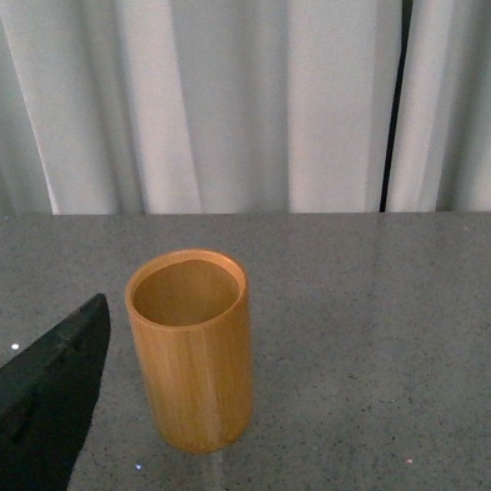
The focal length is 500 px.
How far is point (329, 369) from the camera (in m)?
0.431
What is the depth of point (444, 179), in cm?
66.2
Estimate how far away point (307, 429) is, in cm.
38.2
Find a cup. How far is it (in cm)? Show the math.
Location: (189, 294)
Edge pixels: (180, 250), (213, 450)
Size in the image = sqrt((213 - 180)**2 + (450 - 250)**2) = 203 px
True size ~ 14.9 cm
Depth = focal length * true size / size in the image = 500 * 14.9 / 203 = 36.7 cm
